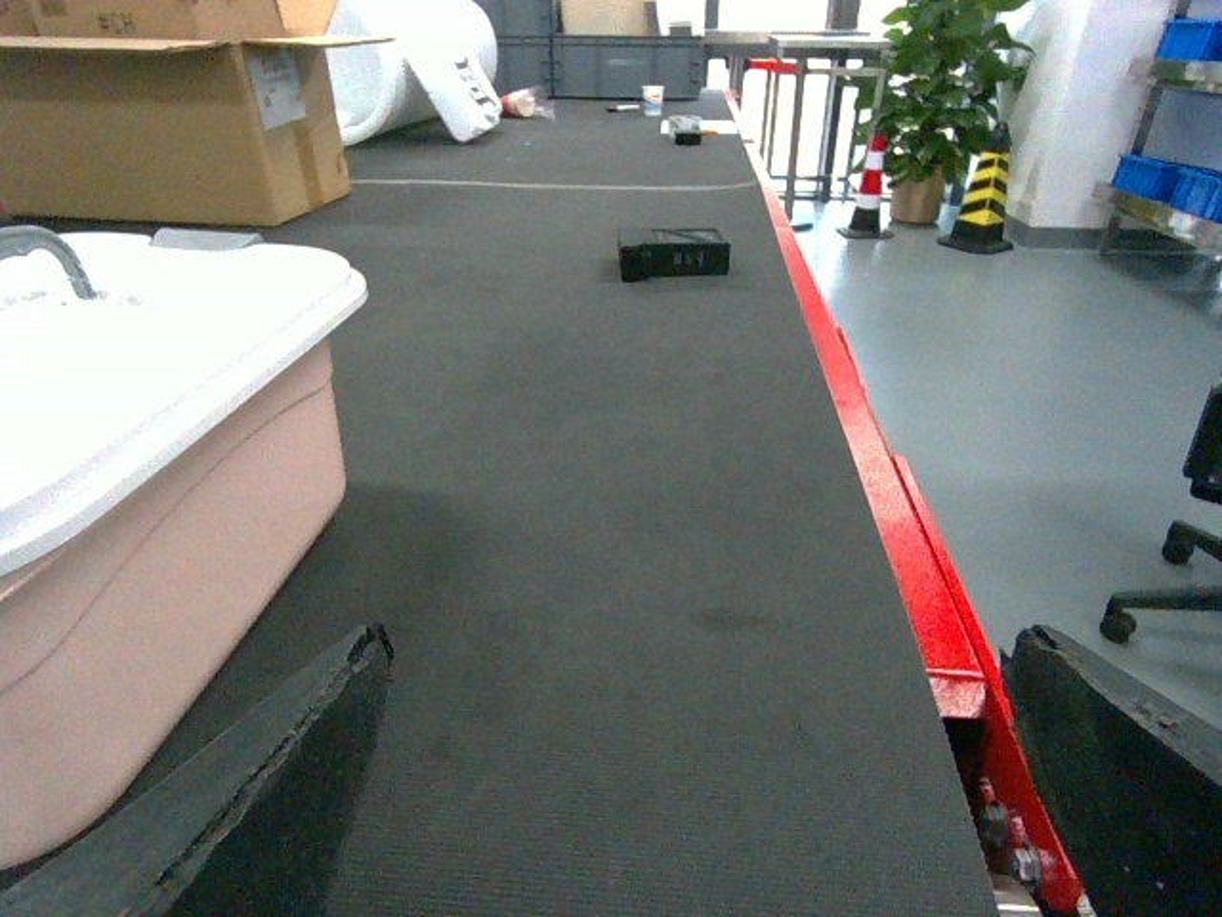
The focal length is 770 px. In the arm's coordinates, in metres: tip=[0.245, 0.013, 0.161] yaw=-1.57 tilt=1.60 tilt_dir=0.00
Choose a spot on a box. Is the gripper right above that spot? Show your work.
Box: pixel (134, 575)
Going straight down, the gripper lands: below the image
Gap right in the image ≈ -0.199 m
Gap up in the image ≈ 0.162 m
Image right, in the arm's axes = (cos(yaw), sin(yaw)) = (cos(-1.57), sin(-1.57)) = (0.001, -1.000)
Image up, in the arm's axes = (-sin(yaw), cos(yaw)) = (1.000, 0.001)
Move = gap right × image right + gap up × image up = -0.199 × (0.001, -1.000) + 0.162 × (1.000, 0.001) = (0.162, 0.199) m
Target = tip + move = (0.245, 0.013) + (0.162, 0.199) = (0.407, 0.212) m
Length of the move = √(0.162² + 0.199²) = 0.257 m
Lined up (within 0.02 m)? 0.257 ≥ 0.02, so no
